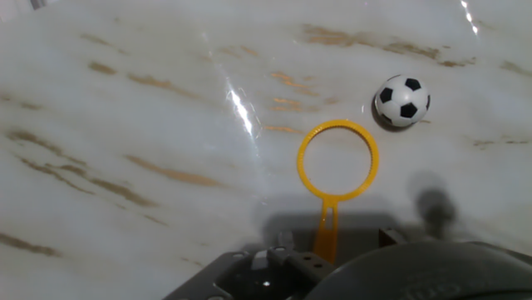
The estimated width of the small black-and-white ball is 3.4 cm.
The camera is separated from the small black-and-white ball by 24.7 cm.
